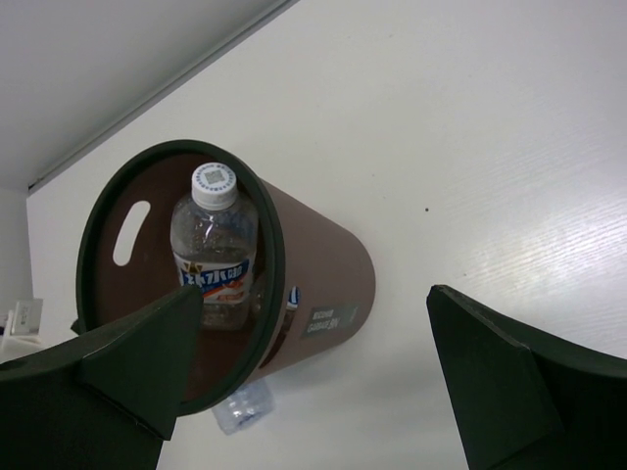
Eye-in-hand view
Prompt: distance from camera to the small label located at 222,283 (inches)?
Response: It's 12.0in away.

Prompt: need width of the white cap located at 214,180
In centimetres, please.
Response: 2.9cm

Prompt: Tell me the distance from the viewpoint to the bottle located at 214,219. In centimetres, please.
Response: Around 27.2cm.

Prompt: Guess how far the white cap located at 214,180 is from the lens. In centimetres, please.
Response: The camera is 26.0cm from the white cap located at 214,180.

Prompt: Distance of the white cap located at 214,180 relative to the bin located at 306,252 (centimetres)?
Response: It comes to 8.1cm.

